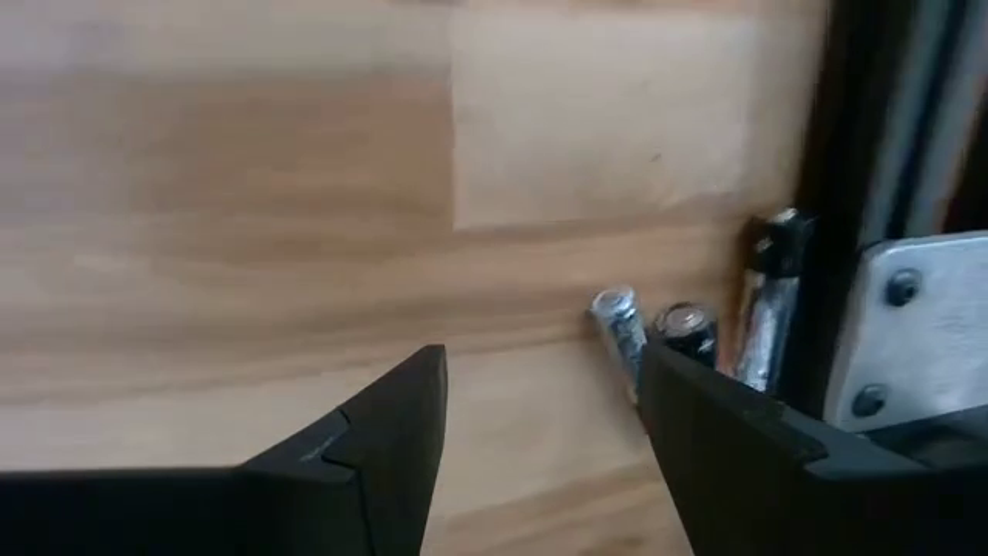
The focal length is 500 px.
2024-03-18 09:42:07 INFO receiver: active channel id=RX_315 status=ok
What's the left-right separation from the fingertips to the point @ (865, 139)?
73 mm to the right

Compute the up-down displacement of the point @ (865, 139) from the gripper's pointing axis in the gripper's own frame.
45 mm up

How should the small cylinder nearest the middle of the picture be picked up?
Grip it gently around its sides and lift it without knocking the cylinders beside it.

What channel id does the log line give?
RX_315

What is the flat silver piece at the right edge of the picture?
A metal plate with bolts

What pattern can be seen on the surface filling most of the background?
Wood grain

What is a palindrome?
A palindrome is a word or phrase that reads the same forwards and backwards, such as "level".

